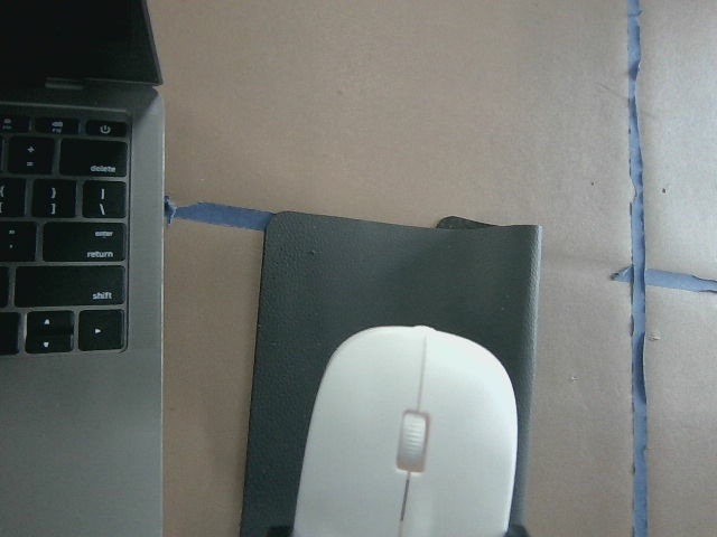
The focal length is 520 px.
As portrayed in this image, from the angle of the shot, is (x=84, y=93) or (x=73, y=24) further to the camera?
(x=84, y=93)

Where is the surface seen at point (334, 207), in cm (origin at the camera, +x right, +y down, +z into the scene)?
(-1.3, -3.3, 26.6)

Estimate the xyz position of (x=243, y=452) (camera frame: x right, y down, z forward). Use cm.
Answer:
(-5.2, 8.2, 23.5)

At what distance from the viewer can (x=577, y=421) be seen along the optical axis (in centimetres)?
28.8

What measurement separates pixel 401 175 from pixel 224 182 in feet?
0.304

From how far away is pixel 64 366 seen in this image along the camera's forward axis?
21.6 cm

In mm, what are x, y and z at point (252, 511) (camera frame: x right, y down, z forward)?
(-47, 106, 230)

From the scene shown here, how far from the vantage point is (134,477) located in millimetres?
218

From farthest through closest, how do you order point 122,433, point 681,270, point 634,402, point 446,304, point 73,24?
1. point 681,270
2. point 634,402
3. point 446,304
4. point 122,433
5. point 73,24

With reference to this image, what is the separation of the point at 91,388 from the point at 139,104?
0.127 meters

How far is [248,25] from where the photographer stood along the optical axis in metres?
0.268

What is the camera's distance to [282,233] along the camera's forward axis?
0.253 m

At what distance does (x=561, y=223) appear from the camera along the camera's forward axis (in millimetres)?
305

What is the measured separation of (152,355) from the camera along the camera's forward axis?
8.85 inches

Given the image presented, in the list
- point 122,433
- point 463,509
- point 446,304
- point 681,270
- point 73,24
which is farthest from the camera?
point 681,270

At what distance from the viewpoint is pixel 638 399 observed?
0.988 ft

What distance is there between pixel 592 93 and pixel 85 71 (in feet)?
0.934

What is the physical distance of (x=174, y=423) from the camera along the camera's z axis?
22.8cm

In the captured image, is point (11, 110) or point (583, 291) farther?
point (583, 291)

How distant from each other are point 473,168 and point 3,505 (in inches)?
10.59

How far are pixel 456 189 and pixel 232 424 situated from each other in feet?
0.551

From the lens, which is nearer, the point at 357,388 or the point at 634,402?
the point at 357,388

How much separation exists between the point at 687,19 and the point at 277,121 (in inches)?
12.09
